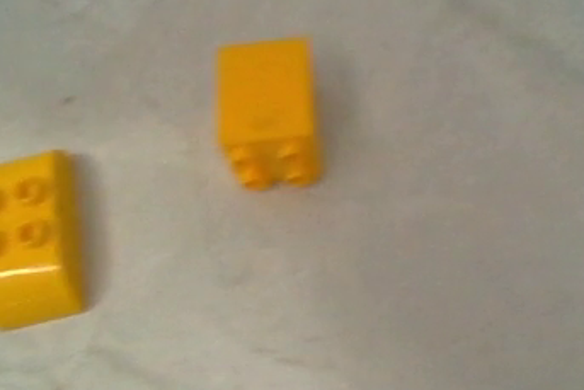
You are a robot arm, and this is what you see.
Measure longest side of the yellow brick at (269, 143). 4.7 cm.
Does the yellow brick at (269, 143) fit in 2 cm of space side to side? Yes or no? No.
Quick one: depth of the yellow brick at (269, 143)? 21.8 cm.
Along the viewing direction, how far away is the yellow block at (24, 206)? 22.9 cm.
